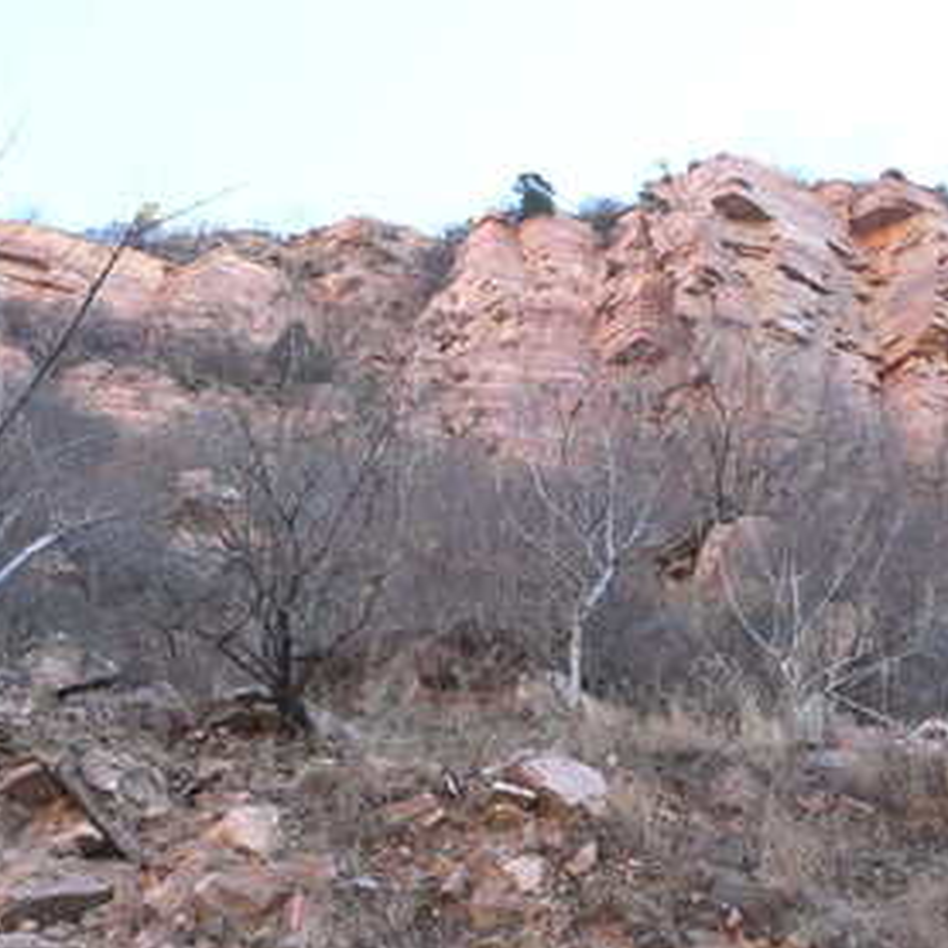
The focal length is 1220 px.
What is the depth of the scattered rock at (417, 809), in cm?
474.0
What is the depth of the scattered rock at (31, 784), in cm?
457.0
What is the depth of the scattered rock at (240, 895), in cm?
413.7
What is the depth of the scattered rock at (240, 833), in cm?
453.1
